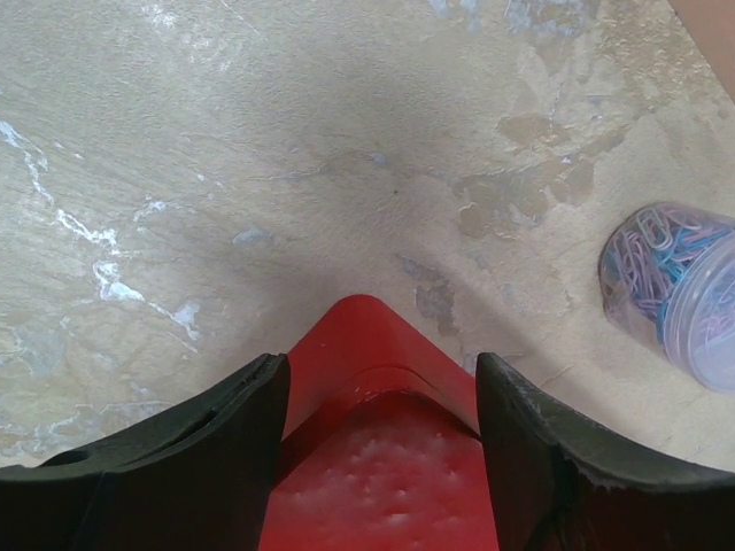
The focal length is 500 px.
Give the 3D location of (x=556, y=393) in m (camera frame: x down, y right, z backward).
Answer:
(0.054, 0.087, -0.220)

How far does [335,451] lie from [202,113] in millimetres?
111

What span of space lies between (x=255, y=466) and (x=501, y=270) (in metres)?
0.121

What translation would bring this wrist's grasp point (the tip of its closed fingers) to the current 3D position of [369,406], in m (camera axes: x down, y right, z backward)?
(0.007, -0.004, 0.022)

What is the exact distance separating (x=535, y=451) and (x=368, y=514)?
70mm

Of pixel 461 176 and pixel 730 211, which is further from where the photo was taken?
pixel 730 211

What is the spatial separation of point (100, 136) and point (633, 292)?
19.0cm

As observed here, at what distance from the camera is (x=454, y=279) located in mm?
192

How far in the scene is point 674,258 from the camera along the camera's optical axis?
0.538 ft

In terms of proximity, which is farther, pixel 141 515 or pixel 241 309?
pixel 241 309

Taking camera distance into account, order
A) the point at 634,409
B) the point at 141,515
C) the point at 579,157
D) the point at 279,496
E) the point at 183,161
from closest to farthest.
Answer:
the point at 141,515 < the point at 279,496 < the point at 183,161 < the point at 579,157 < the point at 634,409

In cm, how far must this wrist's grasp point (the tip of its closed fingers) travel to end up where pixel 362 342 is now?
1.0

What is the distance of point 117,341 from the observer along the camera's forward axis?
18.0 cm

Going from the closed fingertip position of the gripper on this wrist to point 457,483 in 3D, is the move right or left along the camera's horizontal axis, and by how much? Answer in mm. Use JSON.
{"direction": "right", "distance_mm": 21}

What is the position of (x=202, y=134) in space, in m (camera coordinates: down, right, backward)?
(-0.045, -0.052, -0.162)

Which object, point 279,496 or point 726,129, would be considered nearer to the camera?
point 279,496

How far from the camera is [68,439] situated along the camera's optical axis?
190mm

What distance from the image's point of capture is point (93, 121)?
0.156 meters

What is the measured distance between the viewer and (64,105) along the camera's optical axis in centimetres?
15.4

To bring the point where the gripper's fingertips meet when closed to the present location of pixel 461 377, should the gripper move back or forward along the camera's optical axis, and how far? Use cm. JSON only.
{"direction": "forward", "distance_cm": 3.5}

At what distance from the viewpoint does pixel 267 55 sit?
15.7cm

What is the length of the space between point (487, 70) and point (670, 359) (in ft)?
0.398

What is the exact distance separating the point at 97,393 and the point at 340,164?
120 mm

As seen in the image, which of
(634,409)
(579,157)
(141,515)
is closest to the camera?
(141,515)

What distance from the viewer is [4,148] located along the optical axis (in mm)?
155

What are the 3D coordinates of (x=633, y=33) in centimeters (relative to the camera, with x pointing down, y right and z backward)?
(-8.8, 9.7, -17.1)

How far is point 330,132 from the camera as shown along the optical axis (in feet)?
0.549
